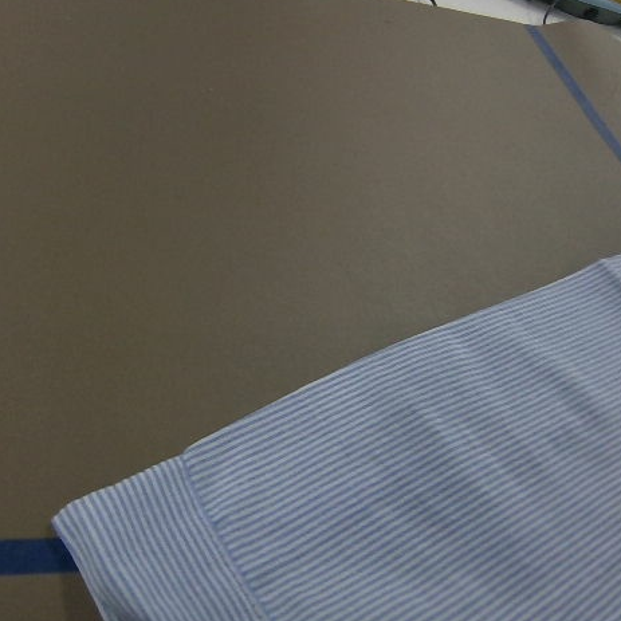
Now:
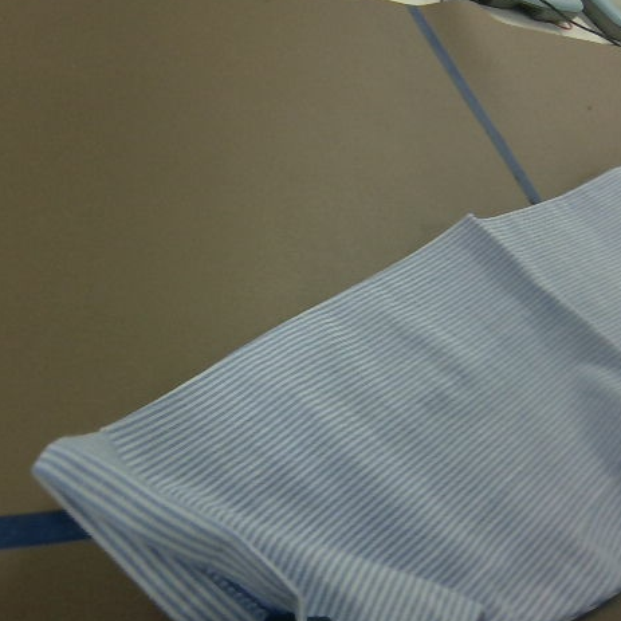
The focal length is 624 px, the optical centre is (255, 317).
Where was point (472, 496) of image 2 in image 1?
[600, 543]
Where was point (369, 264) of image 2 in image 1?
[498, 289]
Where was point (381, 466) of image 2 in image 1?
[504, 496]
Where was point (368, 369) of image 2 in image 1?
[493, 395]
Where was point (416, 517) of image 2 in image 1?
[539, 555]
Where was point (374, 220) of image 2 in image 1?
[505, 245]
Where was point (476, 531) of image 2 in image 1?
[603, 580]
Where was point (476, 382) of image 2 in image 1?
[608, 424]
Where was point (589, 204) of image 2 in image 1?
out of view
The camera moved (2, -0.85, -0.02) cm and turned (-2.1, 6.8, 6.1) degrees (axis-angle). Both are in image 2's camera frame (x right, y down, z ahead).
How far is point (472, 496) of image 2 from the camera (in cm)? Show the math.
Match in image 1: (600, 543)
Lens distortion: small
Without the rotation = (600, 543) rotated by (2.1, -6.8, -6.1) degrees = (525, 474)
Shift in x = 525 - 472 = 53 px
Pixels from centre = 525 - 255 = 270 px
Depth = (focal length * move right - pixels from centre * move ahead) / shift = (624 * 2 - 270 * (-0.02)) / 53 = (1248 - (-5.4)) / 53 = 1253.4 / 53 = 23.6 cm
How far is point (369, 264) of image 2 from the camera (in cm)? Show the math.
Match in image 1: (498, 289)
Lens distortion: small
Without the rotation = (498, 289) rotated by (2.1, -6.8, -6.1) degrees = (411, 247)
Shift in x = 411 - 369 = 42 px
Pixels from centre = 411 - 255 = 156 px
Depth = (focal length * move right - pixels from centre * move ahead) / shift = (624 * 2 - 156 * (-0.02)) / 42 = (1248 - (-3.12)) / 42 = 1251.12 / 42 = 29.8 cm
